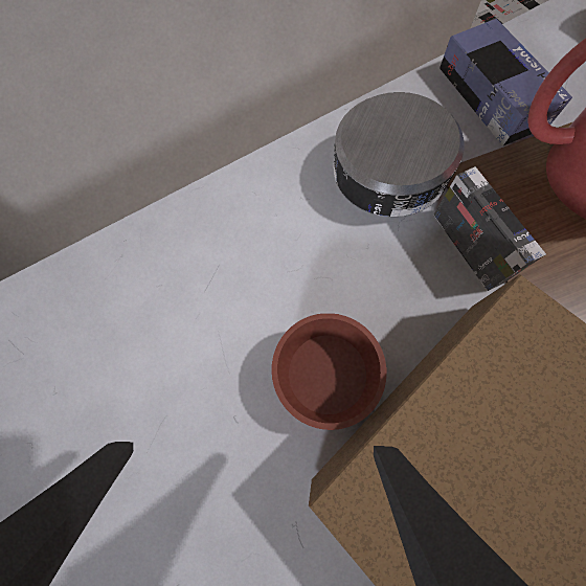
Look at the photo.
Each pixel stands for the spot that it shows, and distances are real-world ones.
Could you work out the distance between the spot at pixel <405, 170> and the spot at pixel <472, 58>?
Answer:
122 millimetres.
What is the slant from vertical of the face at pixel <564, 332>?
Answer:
90 degrees.
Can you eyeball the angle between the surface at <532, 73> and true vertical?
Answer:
90 degrees.
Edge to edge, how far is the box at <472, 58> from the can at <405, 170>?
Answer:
45 millimetres.
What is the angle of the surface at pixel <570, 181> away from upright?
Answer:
1 degree.
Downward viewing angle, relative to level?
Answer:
71 degrees.
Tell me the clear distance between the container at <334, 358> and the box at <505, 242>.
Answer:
88 millimetres.
